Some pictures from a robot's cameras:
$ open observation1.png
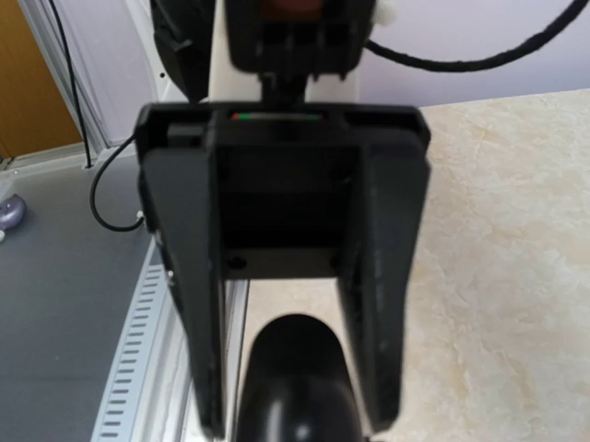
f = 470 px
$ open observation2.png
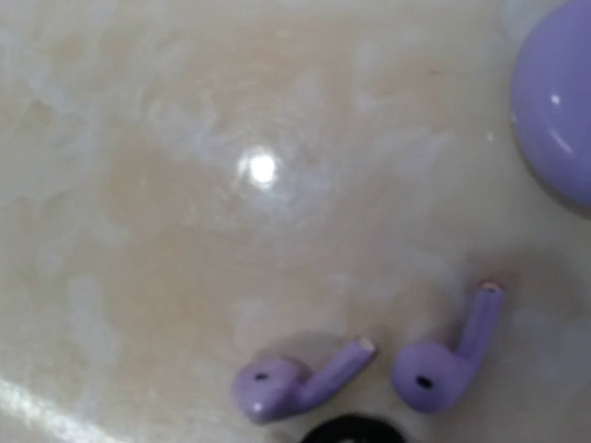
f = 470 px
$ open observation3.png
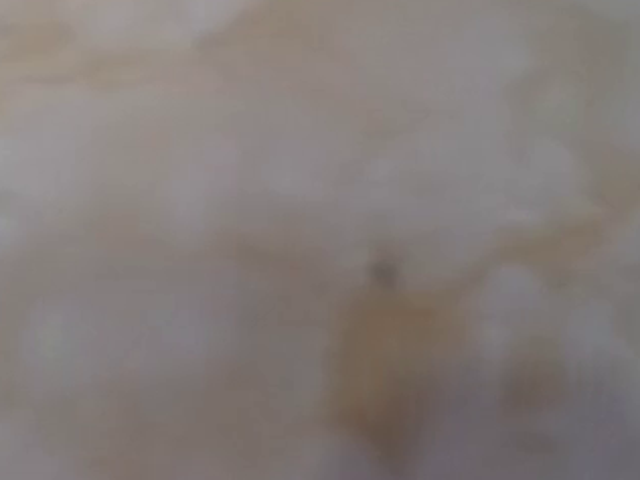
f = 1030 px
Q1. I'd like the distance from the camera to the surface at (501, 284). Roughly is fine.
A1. About 0.12 metres from the camera.

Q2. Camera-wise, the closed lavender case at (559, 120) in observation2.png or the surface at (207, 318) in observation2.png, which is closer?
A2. That's the closed lavender case at (559, 120) in observation2.png.

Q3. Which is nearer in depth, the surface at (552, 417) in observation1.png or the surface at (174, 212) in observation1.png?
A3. That would be the surface at (174, 212) in observation1.png.

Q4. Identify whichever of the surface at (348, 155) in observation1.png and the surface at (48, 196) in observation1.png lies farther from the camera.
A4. The more distant is the surface at (48, 196) in observation1.png.

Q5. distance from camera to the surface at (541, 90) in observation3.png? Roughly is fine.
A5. Close to 0.12 metres.

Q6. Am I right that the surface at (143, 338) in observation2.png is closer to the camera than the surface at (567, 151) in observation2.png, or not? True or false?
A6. false

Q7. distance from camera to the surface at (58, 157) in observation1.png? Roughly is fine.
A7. That's 0.78 metres.

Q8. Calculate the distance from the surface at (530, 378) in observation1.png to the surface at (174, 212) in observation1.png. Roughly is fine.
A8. My estimate is 0.34 metres.

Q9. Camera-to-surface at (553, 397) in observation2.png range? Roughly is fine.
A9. About 0.10 metres from the camera.

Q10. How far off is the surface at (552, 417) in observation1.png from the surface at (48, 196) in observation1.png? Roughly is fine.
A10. Roughly 0.72 metres in a straight line.

